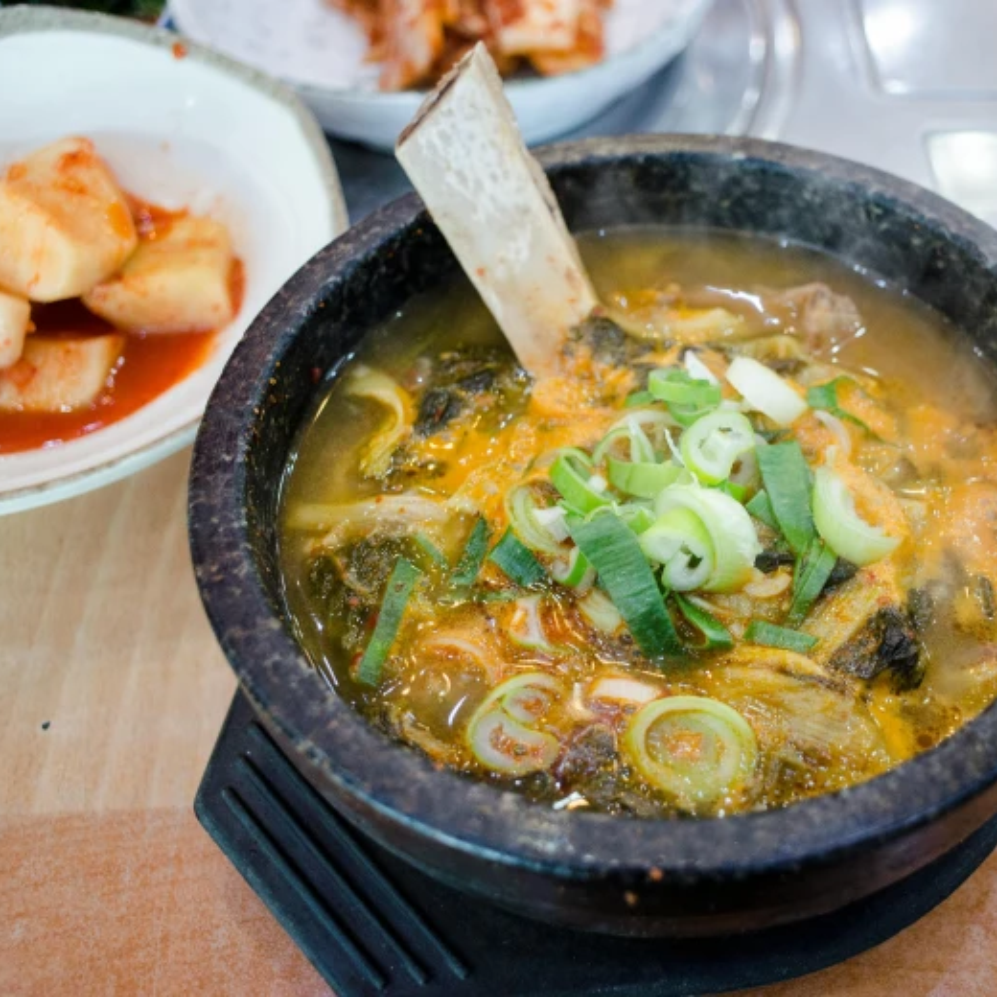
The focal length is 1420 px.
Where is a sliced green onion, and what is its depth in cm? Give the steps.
Location: (627, 581)
Endpoints: (591, 518), (672, 656)
Apparent span = sqrt((672 - 591)^2 + (656 - 518)^2) = 160 px
True span ≈ 3.1 cm
Depth = focal length * true span / apparent span = 1420 * 3.1 / 160 = 27.5 cm
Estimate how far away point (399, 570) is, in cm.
29.2
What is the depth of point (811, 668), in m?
0.278
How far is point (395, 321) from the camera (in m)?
0.332
